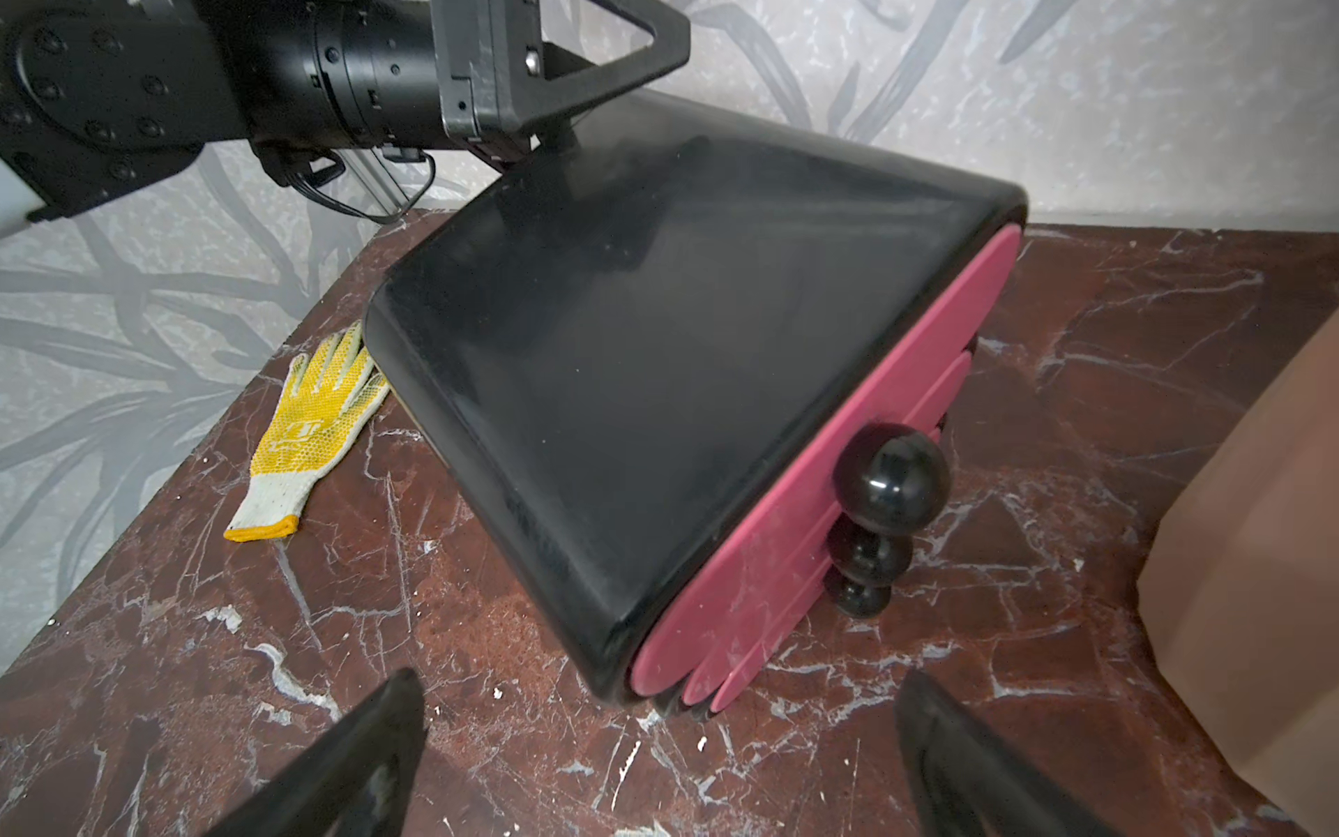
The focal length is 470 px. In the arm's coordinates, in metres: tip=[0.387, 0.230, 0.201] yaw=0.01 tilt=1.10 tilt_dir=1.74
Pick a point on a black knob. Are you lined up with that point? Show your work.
Black knob: pixel (890, 475)
Spot straight below the gripper: (762, 743)
Offset right in the image ≈ 0.061 m
Offset up in the image ≈ 0.053 m
Image right, in the arm's axes = (cos(yaw), sin(yaw)) = (cos(0.01), sin(0.01)) = (1.000, 0.010)
Image up, in the arm's axes = (-sin(yaw), cos(yaw)) = (-0.010, 1.000)
Move = offset right × image right + offset up × image up = 0.061 × (1.000, 0.010) + 0.053 × (-0.010, 1.000) = (0.060, 0.054) m
Target = tip + move = (0.387, 0.230) + (0.060, 0.054) = (0.447, 0.284) m
Length of the move = √(0.060² + 0.054²) = 0.081 m
Lined up (within 0.02 m)? 0.081 ≥ 0.02, so no
